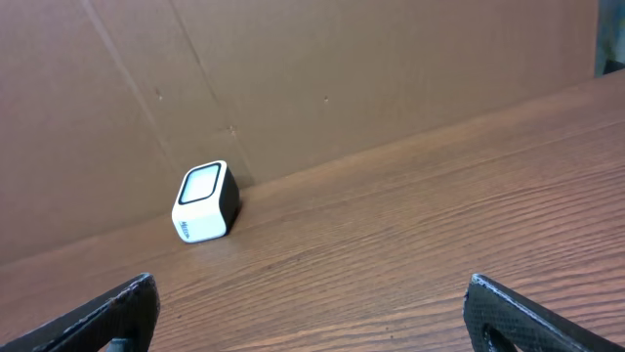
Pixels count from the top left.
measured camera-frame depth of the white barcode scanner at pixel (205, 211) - 50 cm
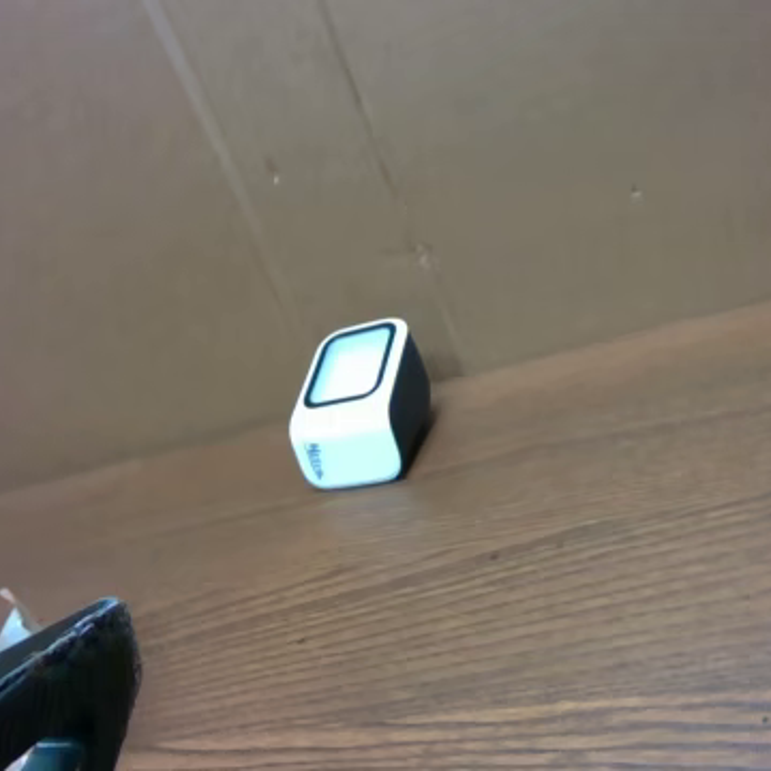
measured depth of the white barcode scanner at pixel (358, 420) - 51 cm
